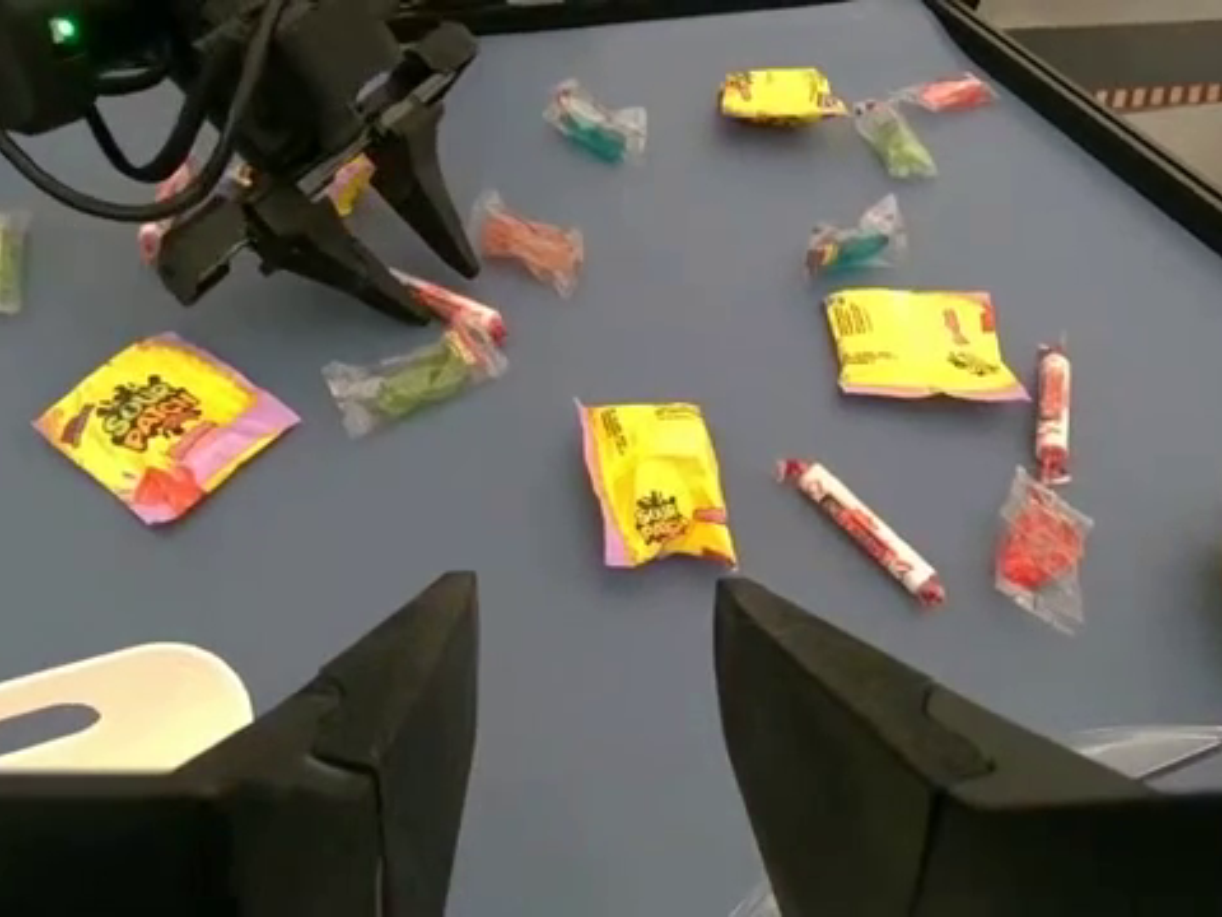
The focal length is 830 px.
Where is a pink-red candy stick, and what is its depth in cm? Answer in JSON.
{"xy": [808, 475], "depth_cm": 33.9}
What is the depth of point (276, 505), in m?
0.327
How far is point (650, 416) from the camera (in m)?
0.333
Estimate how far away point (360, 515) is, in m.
0.326
